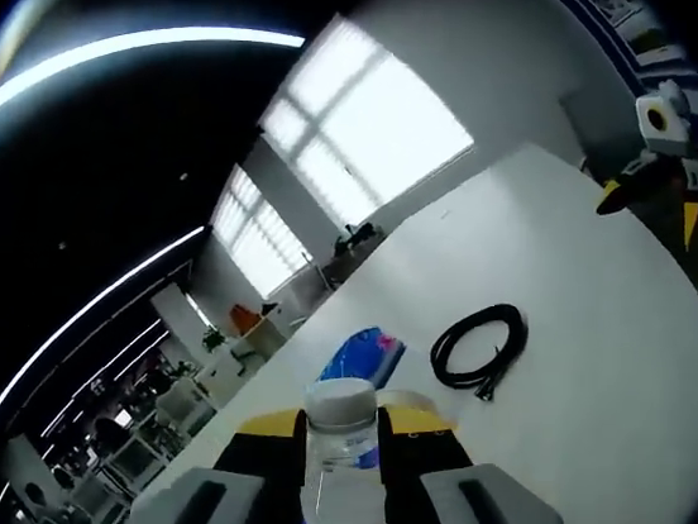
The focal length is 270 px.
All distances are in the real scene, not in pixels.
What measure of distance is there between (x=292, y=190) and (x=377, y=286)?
283.5 cm

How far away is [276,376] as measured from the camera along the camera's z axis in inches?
30.84

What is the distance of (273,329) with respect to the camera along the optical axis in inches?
137.73

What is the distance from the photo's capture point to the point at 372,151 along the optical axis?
254.1 centimetres

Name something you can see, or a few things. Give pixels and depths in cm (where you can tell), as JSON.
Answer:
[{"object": "coiled black cable", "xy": [479, 347]}, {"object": "blue packet", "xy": [355, 357], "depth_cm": 39.2}, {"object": "clear water bottle", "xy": [343, 475]}]

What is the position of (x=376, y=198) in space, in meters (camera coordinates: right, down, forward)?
(0.288, -0.684, 2.808)

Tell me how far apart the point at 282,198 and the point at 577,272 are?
3.665 metres

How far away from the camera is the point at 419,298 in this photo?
1.926 feet

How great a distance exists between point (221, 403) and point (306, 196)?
2765 mm

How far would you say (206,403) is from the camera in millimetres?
2258

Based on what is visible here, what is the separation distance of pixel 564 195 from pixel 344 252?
242.3 centimetres

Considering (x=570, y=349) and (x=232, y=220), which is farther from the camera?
(x=232, y=220)

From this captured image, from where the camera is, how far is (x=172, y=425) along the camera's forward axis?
6.476ft

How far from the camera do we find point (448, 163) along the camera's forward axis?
214.2 cm

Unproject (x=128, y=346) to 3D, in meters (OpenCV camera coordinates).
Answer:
(-4.427, 1.570, 3.807)

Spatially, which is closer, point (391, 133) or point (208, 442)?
point (208, 442)

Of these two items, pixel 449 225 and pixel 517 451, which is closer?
pixel 517 451

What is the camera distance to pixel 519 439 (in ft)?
0.502
